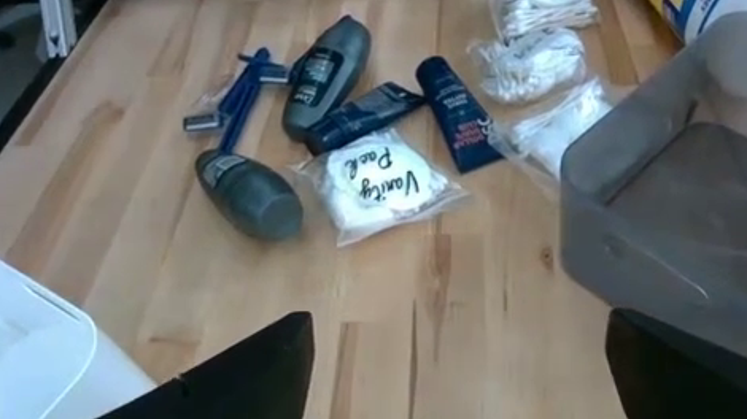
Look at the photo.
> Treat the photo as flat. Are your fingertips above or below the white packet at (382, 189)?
Below
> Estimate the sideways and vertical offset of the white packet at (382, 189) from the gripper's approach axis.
Left: 3.8 cm, down: 2.7 cm
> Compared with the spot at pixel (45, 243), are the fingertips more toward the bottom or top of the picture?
Bottom
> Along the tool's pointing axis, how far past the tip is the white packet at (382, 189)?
23.9 cm
